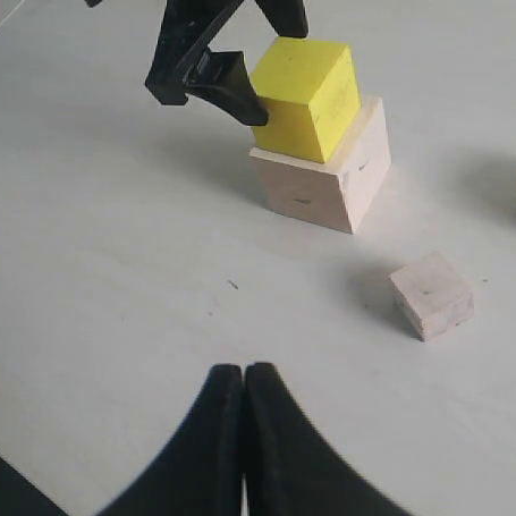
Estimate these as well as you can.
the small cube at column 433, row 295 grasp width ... 46 millimeters
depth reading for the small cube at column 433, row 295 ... 378 millimeters
